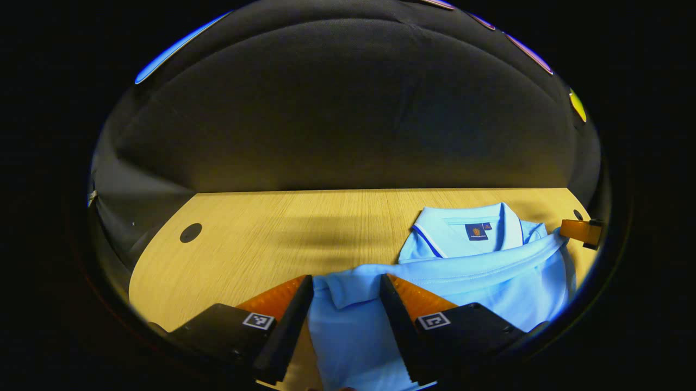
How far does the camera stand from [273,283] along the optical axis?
0.534ft

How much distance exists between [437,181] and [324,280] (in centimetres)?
22.4

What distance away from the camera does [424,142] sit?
183 mm

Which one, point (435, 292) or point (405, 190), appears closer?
point (435, 292)

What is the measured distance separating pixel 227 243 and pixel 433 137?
0.326m

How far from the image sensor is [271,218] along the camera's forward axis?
9.81 inches

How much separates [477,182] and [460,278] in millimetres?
200

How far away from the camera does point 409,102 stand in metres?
0.143

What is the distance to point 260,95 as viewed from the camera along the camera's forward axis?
0.449 ft

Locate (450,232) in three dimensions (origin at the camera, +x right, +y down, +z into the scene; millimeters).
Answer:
(132, 48, 192)

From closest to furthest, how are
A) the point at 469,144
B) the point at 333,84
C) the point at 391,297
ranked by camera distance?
1. the point at 391,297
2. the point at 333,84
3. the point at 469,144

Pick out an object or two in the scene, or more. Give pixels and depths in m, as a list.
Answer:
- pale wood-grain tabletop (261,239): 0.216 m

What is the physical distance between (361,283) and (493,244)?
184 mm

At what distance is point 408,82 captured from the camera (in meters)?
0.124

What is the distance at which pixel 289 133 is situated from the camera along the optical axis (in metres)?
0.184

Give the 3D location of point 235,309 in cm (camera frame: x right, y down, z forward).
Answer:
(-6.2, 7.0, 6.2)

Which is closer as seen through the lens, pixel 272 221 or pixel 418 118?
pixel 418 118

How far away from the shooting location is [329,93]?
0.141 metres
